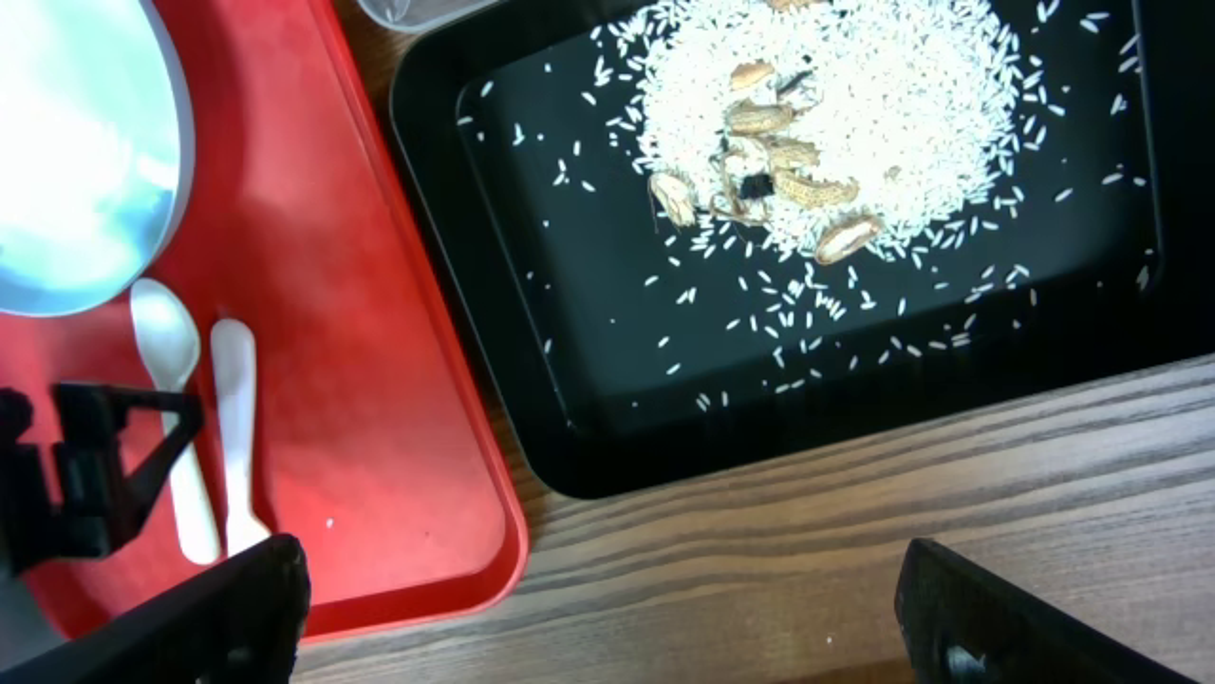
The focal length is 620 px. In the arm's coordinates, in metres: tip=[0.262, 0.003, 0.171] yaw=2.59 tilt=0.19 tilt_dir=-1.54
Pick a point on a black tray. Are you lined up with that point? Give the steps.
Black tray: at (617, 436)
Spot straight below the gripper: (647, 312)
Gap right in the image ≈ -0.012 m
Gap up in the image ≈ -0.058 m
Image right, in the arm's axes = (cos(yaw), sin(yaw)) = (cos(2.59), sin(2.59)) = (-0.852, 0.524)
Image up, in the arm's axes = (-sin(yaw), cos(yaw)) = (-0.524, -0.852)
Move = gap right × image right + gap up × image up = -0.012 × (-0.852, 0.524) + (-0.058) × (-0.524, -0.852) = (0.041, 0.043) m
Goal = tip + move = (0.262, 0.003) + (0.041, 0.043) = (0.303, 0.046) m
Distance to move = √(0.041² + 0.043²) = 0.059 m
Lined up (within 0.02 m)? 0.059 ≥ 0.02, so no
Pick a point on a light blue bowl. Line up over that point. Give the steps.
Light blue bowl: at (95, 97)
Spot straight below the gripper: (647, 312)
Gap right in the image ≈ -0.242 m
Gap up in the image ≈ 0.088 m
Image right, in the arm's axes = (cos(yaw), sin(yaw)) = (cos(2.59), sin(2.59)) = (-0.852, 0.524)
Image up, in the arm's axes = (-sin(yaw), cos(yaw)) = (-0.524, -0.852)
Move = gap right × image right + gap up × image up = -0.242 × (-0.852, 0.524) + 0.088 × (-0.524, -0.852) = (0.160, -0.202) m
Goal = tip + move = (0.262, 0.003) + (0.160, -0.202) = (0.422, -0.199) m
Distance to move = √(0.160² + (-0.202)²) = 0.258 m
Lined up to begin with (within 0.02 m)? 0.258 ≥ 0.02, so no
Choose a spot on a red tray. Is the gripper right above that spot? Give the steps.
Red tray: at (293, 257)
Spot straight below the gripper: (647, 312)
Gap right in the image ≈ -0.162 m
Gap up in the image ≈ 0.020 m
Image right, in the arm's axes = (cos(yaw), sin(yaw)) = (cos(2.59), sin(2.59)) = (-0.852, 0.524)
Image up, in the arm's axes = (-sin(yaw), cos(yaw)) = (-0.524, -0.852)
Move = gap right × image right + gap up × image up = -0.162 × (-0.852, 0.524) + 0.020 × (-0.524, -0.852) = (0.128, -0.102) m
Goal = tip + move = (0.262, 0.003) + (0.128, -0.102) = (0.390, -0.099) m
Distance to move = √(0.128² + (-0.102)²) = 0.164 m
Lined up (within 0.02 m)? 0.164 ≥ 0.02, so no
